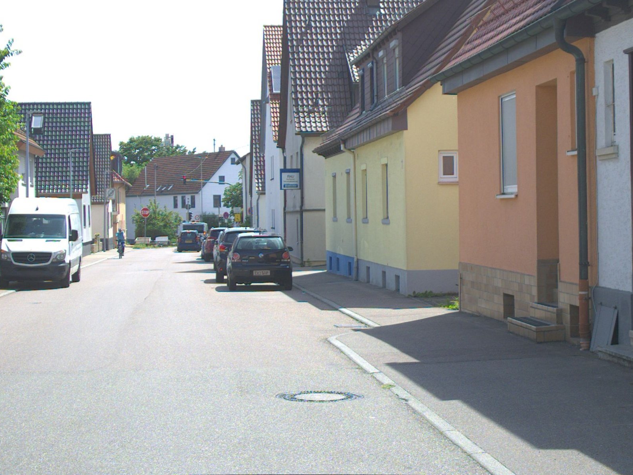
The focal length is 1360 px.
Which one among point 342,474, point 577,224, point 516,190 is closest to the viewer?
point 342,474

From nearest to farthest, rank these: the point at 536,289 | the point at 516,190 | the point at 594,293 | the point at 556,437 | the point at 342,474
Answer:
the point at 342,474
the point at 556,437
the point at 594,293
the point at 536,289
the point at 516,190

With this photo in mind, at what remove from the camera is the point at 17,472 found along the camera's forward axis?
8401 mm

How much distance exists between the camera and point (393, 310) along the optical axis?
23.6 m

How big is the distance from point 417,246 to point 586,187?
12.5 metres

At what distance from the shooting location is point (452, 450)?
935cm

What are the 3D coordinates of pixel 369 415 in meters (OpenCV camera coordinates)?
(0.43, 1.43, 11.01)

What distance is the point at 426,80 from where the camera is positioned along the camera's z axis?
30.9 meters

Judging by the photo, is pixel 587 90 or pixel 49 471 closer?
pixel 49 471

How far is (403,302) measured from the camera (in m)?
26.3

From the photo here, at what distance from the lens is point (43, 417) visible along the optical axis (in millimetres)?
10815

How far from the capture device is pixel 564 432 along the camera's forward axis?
992 cm

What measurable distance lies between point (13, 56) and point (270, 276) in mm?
11608

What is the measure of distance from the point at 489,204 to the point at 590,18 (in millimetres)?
6357

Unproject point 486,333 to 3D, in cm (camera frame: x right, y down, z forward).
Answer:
(226, 128, 1815)

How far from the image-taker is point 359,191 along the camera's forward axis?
38.1 meters

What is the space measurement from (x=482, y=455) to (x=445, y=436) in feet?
2.94

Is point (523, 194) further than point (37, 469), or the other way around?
point (523, 194)

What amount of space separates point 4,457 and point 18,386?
4365mm

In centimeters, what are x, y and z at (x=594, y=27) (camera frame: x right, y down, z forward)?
(306, -229, 1495)

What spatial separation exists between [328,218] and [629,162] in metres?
36.8

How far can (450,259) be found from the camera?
28.1 meters

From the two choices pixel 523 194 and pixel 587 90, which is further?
pixel 523 194
